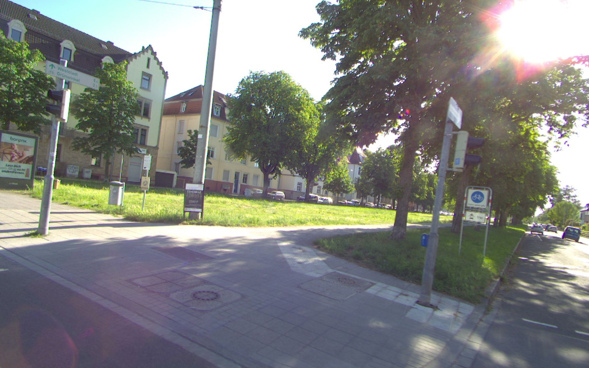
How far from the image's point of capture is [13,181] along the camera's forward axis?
44.3ft

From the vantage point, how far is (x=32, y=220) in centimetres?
801

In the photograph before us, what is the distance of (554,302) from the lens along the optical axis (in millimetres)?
6723

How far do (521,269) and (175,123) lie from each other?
51.7m

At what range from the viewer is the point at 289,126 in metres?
37.6

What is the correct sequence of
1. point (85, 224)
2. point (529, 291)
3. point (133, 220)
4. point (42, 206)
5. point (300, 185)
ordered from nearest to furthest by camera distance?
point (529, 291)
point (85, 224)
point (133, 220)
point (42, 206)
point (300, 185)

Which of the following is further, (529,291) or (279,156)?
(279,156)

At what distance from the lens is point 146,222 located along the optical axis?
9424 mm

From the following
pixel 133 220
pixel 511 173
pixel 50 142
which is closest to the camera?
pixel 133 220

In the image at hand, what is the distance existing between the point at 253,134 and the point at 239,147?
7.69 ft

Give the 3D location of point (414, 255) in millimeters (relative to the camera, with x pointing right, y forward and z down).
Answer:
(3347, 8998, 1941)

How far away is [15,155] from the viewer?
43.1 ft

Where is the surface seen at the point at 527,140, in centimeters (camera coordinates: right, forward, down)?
(1585, 2205, -282)

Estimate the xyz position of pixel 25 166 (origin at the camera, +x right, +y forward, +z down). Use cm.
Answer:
(-1152, 1385, -72)

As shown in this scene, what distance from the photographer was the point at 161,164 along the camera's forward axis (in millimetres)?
54794

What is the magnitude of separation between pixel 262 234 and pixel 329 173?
41.4 m

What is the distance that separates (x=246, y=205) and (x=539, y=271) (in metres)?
17.7

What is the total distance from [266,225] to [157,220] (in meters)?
3.97

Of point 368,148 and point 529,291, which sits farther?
point 368,148

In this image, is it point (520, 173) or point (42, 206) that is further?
point (520, 173)

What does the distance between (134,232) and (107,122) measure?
24.6m

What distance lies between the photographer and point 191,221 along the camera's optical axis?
10.3 metres

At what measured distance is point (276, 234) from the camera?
1031cm
